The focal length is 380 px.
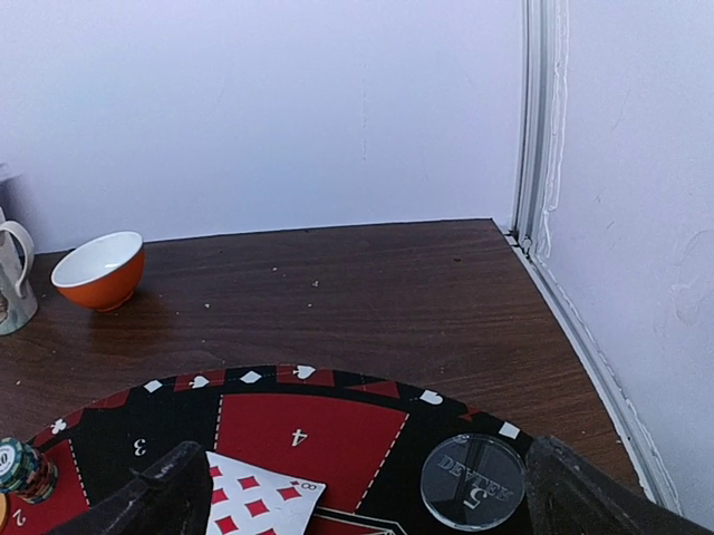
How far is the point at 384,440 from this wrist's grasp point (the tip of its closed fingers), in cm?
13.7

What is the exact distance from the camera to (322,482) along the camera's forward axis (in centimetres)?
19.5

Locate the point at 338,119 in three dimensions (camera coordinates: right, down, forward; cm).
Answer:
(-2.8, -17.4, 43.1)

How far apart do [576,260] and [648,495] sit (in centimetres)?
27.0

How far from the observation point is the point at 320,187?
473mm

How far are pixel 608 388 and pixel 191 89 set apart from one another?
0.56 m

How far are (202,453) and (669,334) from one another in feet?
1.00

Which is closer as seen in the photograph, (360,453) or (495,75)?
(360,453)

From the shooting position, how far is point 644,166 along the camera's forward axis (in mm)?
241

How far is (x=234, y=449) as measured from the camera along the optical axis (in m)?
0.21

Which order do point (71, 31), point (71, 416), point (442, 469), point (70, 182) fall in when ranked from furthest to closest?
point (70, 182) > point (71, 31) > point (71, 416) > point (442, 469)

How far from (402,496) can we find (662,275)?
0.25 meters

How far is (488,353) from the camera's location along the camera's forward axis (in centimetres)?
27.7

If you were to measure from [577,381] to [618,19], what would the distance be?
1.000ft

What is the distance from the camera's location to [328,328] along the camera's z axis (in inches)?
12.55

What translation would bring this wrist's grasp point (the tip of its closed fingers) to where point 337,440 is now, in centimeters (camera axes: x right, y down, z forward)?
(-1.7, 5.5, 12.8)

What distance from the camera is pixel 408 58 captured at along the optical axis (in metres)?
0.39

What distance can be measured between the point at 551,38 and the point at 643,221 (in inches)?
9.59

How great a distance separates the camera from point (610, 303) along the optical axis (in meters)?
0.30

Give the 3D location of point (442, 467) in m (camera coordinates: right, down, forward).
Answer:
(0.046, 0.117, 0.194)

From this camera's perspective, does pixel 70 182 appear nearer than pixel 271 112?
No

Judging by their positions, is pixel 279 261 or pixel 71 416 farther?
pixel 279 261

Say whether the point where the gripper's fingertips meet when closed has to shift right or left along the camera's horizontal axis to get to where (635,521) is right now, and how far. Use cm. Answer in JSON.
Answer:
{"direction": "right", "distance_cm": 4.9}

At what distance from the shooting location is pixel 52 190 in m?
0.47

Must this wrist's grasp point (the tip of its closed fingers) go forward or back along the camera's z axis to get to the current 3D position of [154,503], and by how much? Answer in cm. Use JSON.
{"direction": "back", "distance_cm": 2.9}

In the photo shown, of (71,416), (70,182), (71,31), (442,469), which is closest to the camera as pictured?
(442,469)

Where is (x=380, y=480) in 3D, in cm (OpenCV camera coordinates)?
(1.1, 12.4, 19.3)
